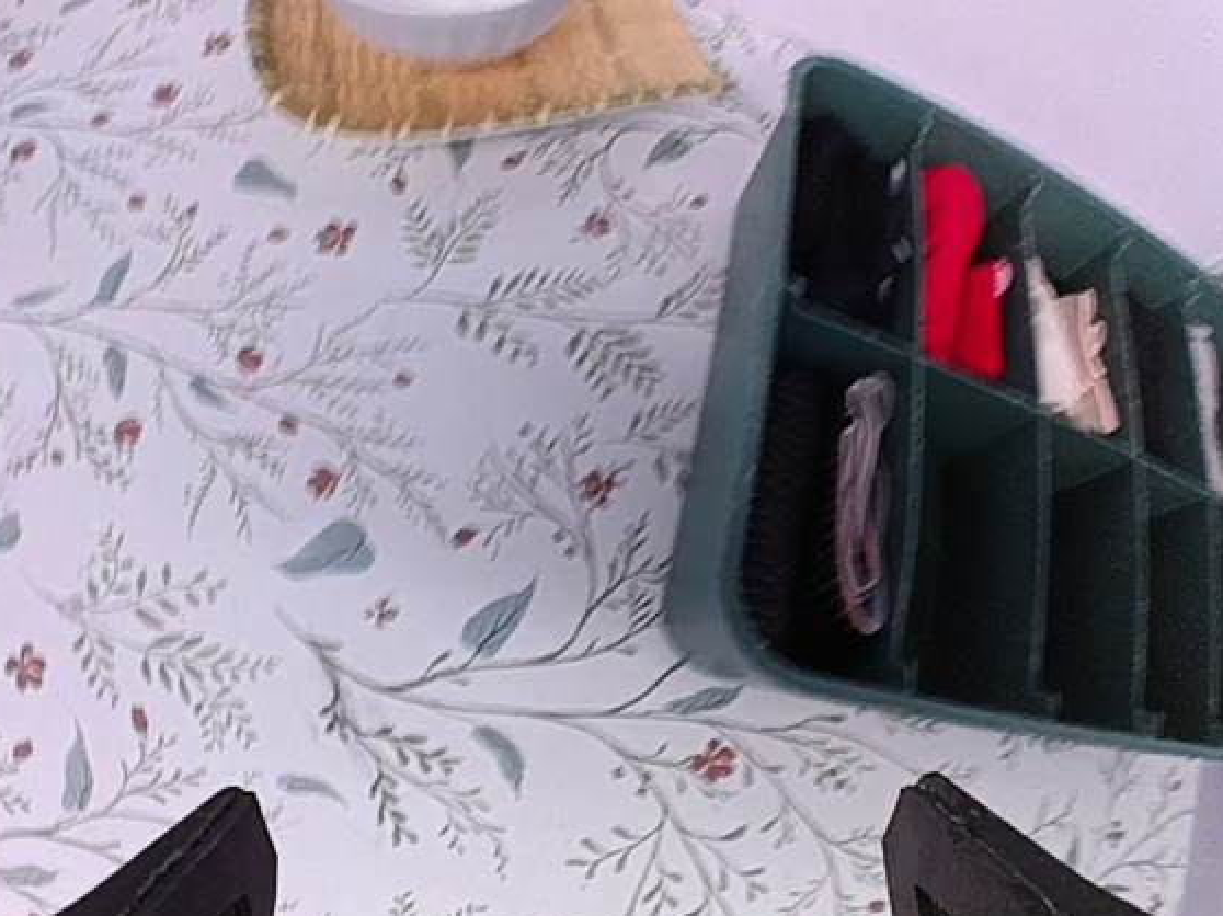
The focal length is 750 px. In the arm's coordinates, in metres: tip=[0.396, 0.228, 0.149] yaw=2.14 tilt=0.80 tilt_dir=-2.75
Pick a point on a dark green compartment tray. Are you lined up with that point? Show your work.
Dark green compartment tray: pixel (1081, 592)
Going straight down, the gripper lands at: (500, 761)
Error right in the picture ≈ 0.237 m
Error up in the picture ≈ 0.046 m
Picture right, in the arm's axes = (cos(yaw), sin(yaw)) = (cos(2.14), sin(2.14)) = (-0.539, 0.842)
Picture up, in the arm's axes = (-sin(yaw), cos(yaw)) = (-0.842, -0.539)
Move = error right × picture right + error up × picture up = 0.237 × (-0.539, 0.842) + 0.046 × (-0.842, -0.539) = (-0.166, 0.175) m
New position = tip + move = (0.396, 0.228) + (-0.166, 0.175) = (0.230, 0.403) m
Length of the move = √((-0.166)² + 0.175²) = 0.241 m
Lined up (within 0.02 m)? 0.241 ≥ 0.02, so no
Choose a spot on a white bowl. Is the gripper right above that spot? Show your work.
White bowl: pixel (459, 16)
Going straight down, the gripper lands at: (500, 761)
Error right in the picture ≈ -0.026 m
Error up in the picture ≈ 0.252 m
Picture right, in the arm's axes = (cos(yaw), sin(yaw)) = (cos(2.14), sin(2.14)) = (-0.539, 0.842)
Picture up, in the arm's axes = (-sin(yaw), cos(yaw)) = (-0.842, -0.539)
Move = error right × picture right + error up × picture up = -0.026 × (-0.539, 0.842) + 0.252 × (-0.842, -0.539) = (-0.198, -0.158) m
New position = tip + move = (0.396, 0.228) + (-0.198, -0.158) = (0.198, 0.070) m
Length of the move = √((-0.198)² + (-0.158)²) = 0.253 m
Lined up (within 0.02 m)? 0.253 ≥ 0.02, so no
